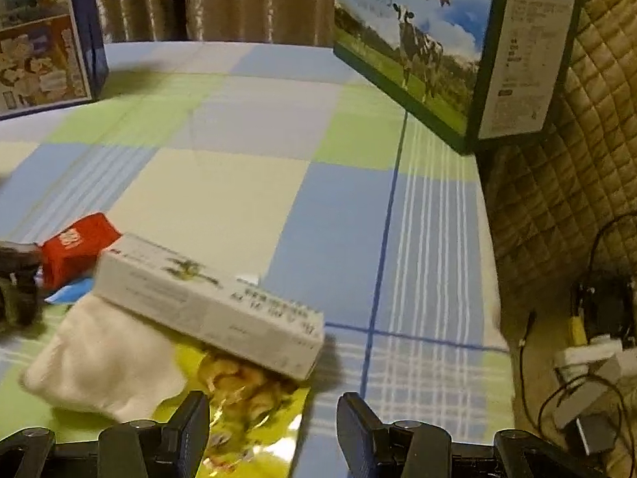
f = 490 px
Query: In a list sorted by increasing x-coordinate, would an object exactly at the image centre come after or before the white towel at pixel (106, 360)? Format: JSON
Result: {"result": "after"}
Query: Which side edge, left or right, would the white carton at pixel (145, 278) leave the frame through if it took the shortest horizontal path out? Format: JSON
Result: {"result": "left"}
